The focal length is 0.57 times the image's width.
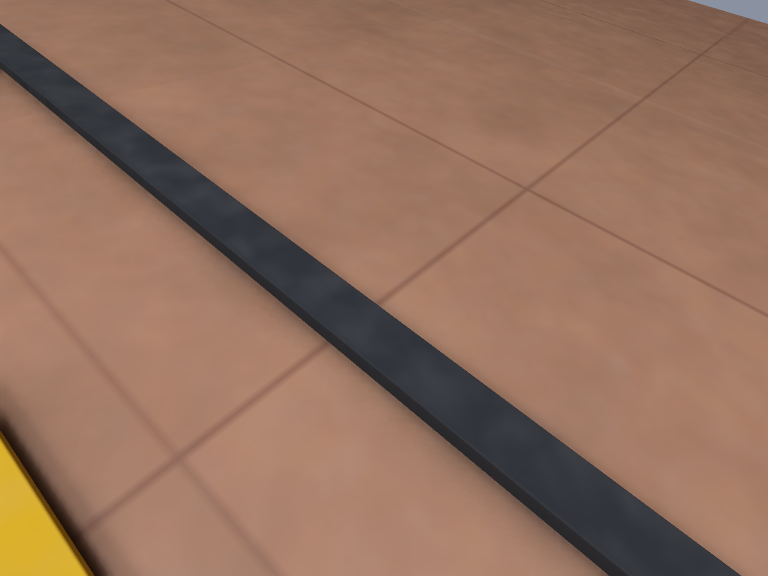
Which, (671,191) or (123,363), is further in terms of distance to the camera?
(671,191)

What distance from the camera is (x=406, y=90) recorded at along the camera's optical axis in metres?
0.900

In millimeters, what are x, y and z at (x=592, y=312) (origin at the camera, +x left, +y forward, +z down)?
(-245, 529, 29)

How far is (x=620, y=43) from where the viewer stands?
135.8 centimetres

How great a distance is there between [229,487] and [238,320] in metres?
0.164

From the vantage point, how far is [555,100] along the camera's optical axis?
97.1cm

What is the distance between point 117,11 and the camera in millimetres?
982

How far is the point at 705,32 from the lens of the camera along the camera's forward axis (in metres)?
1.614

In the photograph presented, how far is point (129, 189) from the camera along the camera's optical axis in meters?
0.569

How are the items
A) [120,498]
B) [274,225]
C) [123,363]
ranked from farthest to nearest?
1. [274,225]
2. [123,363]
3. [120,498]

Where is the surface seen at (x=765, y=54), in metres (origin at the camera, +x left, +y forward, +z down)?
(-1.280, 1.509, -0.784)

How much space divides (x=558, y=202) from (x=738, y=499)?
0.434 metres

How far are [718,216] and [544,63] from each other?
62.3 centimetres

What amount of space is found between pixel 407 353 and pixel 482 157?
45.4cm

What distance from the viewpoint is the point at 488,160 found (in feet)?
2.453

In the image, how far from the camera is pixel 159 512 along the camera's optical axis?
324 mm

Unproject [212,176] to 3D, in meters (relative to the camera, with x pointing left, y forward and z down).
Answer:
(0.233, 0.612, -0.152)

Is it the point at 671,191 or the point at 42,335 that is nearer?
the point at 42,335

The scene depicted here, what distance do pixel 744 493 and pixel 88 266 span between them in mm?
665

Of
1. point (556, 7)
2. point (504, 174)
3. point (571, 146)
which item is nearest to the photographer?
point (504, 174)

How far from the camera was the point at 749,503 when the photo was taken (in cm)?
39.0

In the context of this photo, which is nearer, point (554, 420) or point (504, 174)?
point (554, 420)

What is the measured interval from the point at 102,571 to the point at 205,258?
30.3 centimetres
